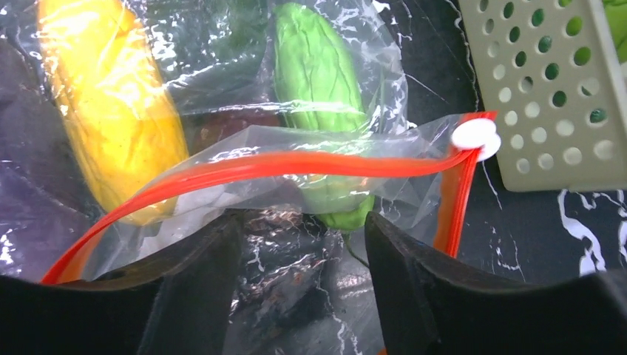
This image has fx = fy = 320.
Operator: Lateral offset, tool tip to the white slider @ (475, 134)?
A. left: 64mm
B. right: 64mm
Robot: B
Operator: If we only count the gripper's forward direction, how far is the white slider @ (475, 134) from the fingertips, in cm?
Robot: 0.5cm
